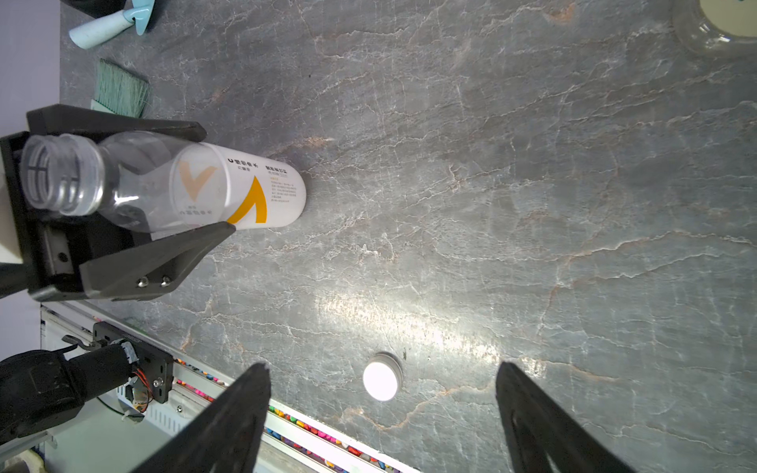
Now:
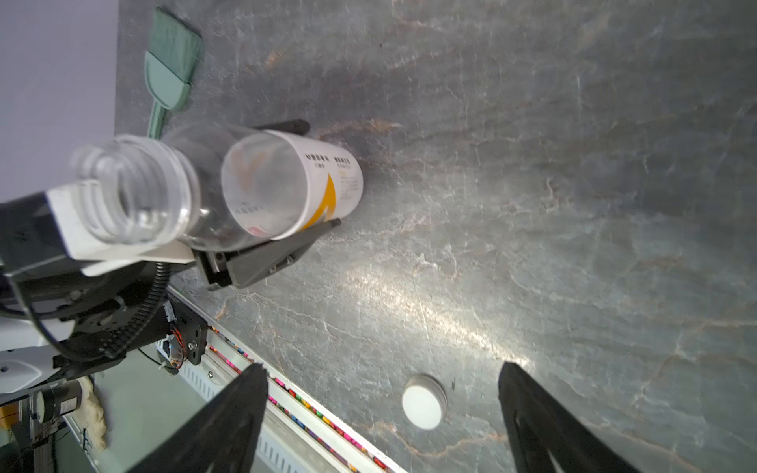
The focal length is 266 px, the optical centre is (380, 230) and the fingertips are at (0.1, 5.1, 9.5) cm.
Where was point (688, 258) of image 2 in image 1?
[551, 209]
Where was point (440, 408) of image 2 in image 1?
[396, 378]
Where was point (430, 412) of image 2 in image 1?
[388, 384]
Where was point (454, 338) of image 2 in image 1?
[400, 313]
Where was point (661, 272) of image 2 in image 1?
[537, 223]
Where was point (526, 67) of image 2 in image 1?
[421, 83]
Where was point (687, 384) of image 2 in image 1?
[568, 306]
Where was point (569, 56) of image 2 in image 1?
[449, 72]
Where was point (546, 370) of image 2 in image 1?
[473, 321]
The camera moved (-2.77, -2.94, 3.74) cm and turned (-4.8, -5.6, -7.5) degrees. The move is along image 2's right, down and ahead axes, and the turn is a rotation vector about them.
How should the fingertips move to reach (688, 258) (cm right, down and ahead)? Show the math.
Same point in image 1: (551, 209)
Lens distortion: small
With the camera's turn undone = (551, 209) rotated by (4.8, 5.6, 7.5) degrees = (595, 210)
Disparity in x = 595 - 688 = -93 px
Pixels from centre = 595 - 380 = 215 px
Depth = (focal length * move right - pixels from centre * move ahead) / disparity = (266 * (-2.77) - 215 * 3.74) / (-93) = (-736.82 - 804.1) / (-93) = -1540.92 / (-93) = 16.6 cm
Right of the camera = (x - centre x) * depth / focal length = (688 - 380) * 16.6 / 266 = 19.2 cm
Down from the camera = (y - centre y) * depth / focal length = (258 - 230) * 16.6 / 266 = 1.7 cm
Offset = (right, down, depth) - fingertips = (19.2, 1.7, 16.6) - (0.1, 5.1, 9.5) = (19.1, -3.4, 7.1) cm
Between the fingers? no
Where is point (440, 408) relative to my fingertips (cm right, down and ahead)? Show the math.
Same point in image 1: (396, 378)
Lens distortion: small
With the camera's turn undone = (396, 378) rotated by (4.8, 5.6, 7.5) degrees = (404, 353)
Disparity in y = 353 - 408 = -55 px
Pixels from centre = 353 - 230 = 123 px
Depth = (focal length * move down - pixels from centre * move ahead) / disparity = (266 * (-2.94) - 123 * 3.74) / (-55) = (-782.04 - 460.02) / (-55) = -1242.06 / (-55) = 22.6 cm
Right of the camera ~ 5.1 cm
Down from the camera ~ 14.2 cm
Offset = (right, down, depth) - fingertips = (5.1, 14.2, 22.6) - (0.1, 5.1, 9.5) = (5.0, 9.1, 13.1) cm
Between the fingers? no
